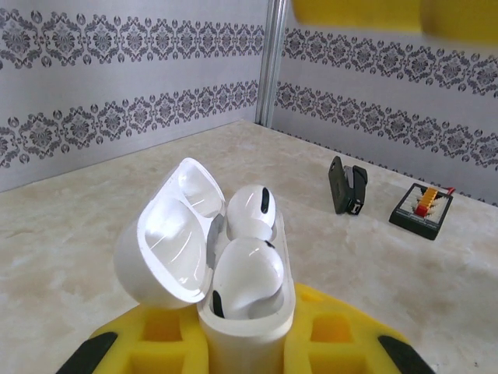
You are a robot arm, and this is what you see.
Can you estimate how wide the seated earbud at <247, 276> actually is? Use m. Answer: 0.015 meters
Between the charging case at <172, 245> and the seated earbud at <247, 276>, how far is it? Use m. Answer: 0.018 meters
